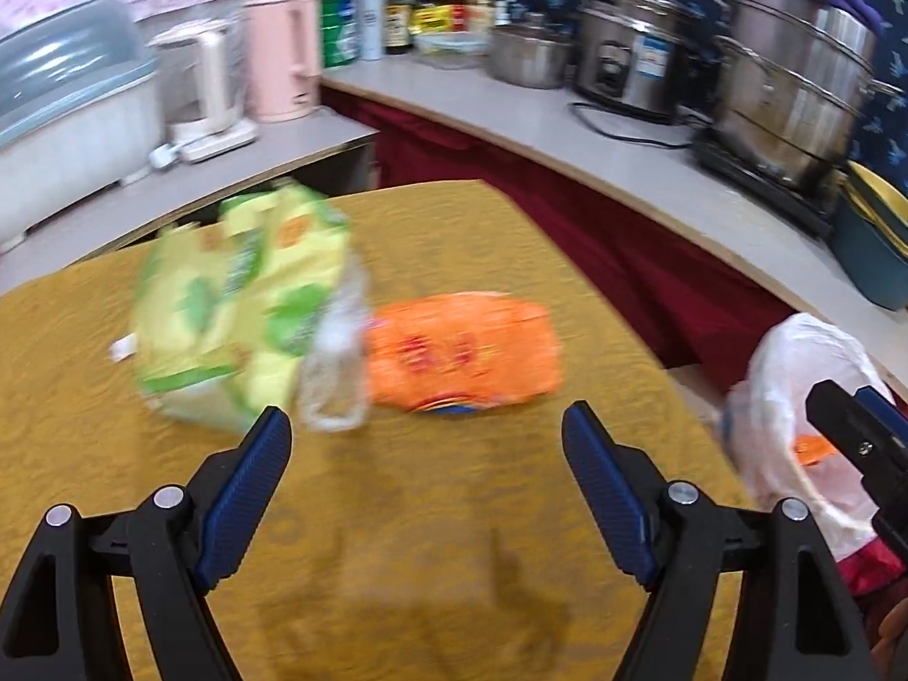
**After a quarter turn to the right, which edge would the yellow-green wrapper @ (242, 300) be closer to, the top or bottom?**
Top.

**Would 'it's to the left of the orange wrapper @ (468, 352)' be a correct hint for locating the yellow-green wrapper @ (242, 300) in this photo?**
Yes.

